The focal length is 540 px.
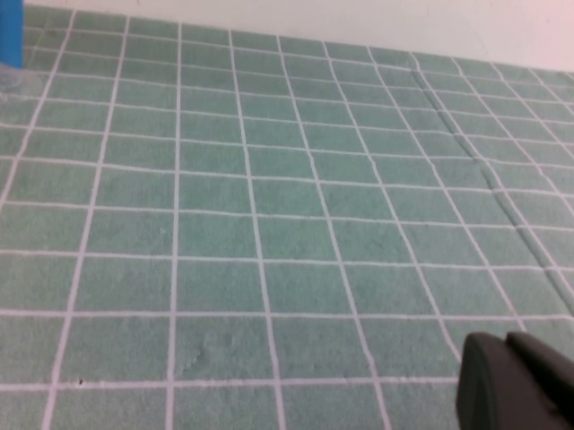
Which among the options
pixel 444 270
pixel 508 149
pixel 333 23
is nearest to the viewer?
pixel 444 270

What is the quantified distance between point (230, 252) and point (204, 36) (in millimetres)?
305

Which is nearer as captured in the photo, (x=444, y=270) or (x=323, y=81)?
(x=444, y=270)

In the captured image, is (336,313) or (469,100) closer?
(336,313)

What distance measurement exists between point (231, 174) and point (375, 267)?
0.394ft

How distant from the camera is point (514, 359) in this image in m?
0.099

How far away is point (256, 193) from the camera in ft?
1.211

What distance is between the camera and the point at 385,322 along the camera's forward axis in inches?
11.94

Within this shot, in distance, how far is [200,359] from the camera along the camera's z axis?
0.261 m

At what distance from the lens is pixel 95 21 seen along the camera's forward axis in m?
0.519

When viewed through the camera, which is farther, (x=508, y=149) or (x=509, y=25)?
(x=509, y=25)

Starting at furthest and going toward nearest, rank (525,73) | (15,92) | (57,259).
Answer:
(525,73) → (15,92) → (57,259)

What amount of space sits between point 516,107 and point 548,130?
1.64 inches

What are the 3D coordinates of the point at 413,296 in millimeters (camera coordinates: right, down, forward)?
(79, 44, 324)

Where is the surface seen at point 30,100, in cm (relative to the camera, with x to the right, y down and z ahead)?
(-18.3, -8.9, 40.0)

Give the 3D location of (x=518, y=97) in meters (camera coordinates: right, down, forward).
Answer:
(0.252, -0.133, 0.579)

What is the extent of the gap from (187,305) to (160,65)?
0.273m

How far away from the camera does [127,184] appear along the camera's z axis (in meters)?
0.350

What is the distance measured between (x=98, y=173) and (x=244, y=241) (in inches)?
4.24

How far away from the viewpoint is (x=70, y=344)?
254 millimetres

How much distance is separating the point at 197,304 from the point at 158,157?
0.440 feet

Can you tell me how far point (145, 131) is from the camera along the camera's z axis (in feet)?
1.310

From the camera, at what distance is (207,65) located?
0.498 metres
